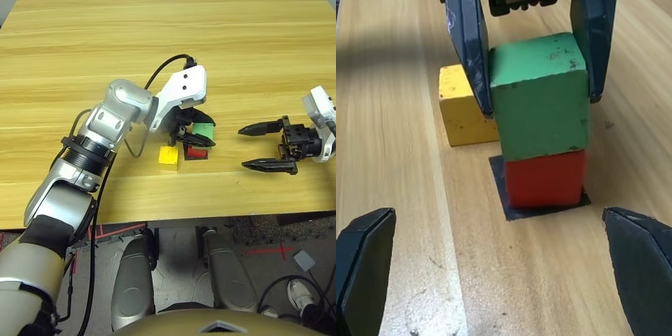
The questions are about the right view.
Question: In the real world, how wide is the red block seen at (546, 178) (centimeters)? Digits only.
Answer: 4.1

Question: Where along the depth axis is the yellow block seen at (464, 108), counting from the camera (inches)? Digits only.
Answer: 9.1

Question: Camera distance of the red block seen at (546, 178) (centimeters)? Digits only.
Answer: 19.3

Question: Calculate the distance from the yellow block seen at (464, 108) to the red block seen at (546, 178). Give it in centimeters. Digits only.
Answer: 7.4

